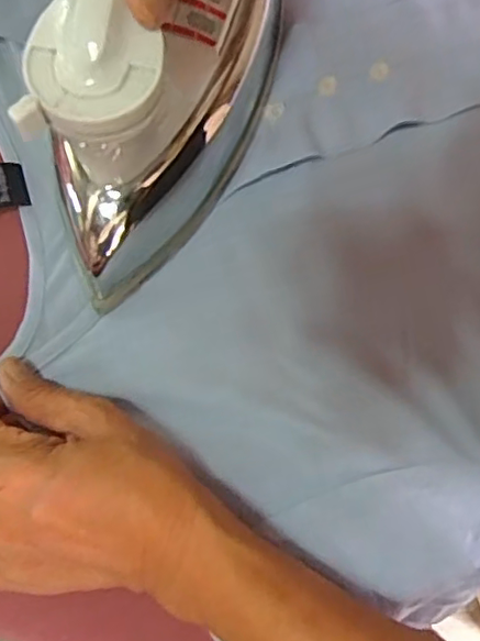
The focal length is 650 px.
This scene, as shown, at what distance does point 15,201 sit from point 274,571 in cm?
22.7

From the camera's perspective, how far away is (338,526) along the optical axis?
29.3 cm

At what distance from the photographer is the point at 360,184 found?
0.350m

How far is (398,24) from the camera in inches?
14.99

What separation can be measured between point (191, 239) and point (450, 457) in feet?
0.543

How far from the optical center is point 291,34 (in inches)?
14.46

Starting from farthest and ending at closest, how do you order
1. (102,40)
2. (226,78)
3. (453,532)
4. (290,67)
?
(290,67)
(226,78)
(453,532)
(102,40)

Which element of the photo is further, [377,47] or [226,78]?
[377,47]

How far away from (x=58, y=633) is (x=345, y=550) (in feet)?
0.448

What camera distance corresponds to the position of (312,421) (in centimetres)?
30.8

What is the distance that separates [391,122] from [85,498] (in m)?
0.251

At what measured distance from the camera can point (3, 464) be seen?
9.60 inches

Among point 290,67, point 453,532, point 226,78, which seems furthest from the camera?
point 290,67

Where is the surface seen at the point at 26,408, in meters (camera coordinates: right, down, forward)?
(-0.097, 0.041, 0.286)

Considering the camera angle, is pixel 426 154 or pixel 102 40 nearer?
pixel 102 40

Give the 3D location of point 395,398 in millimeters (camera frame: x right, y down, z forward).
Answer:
(75, 39, 314)

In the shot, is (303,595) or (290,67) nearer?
(303,595)

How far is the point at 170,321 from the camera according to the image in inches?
12.63

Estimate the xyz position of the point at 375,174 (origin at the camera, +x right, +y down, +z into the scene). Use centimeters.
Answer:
(7.1, -7.6, 35.2)

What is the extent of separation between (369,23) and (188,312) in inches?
7.81

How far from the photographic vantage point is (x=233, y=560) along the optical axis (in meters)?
0.245

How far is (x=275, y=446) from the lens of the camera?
30.4cm

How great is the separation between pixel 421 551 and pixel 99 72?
24.1cm
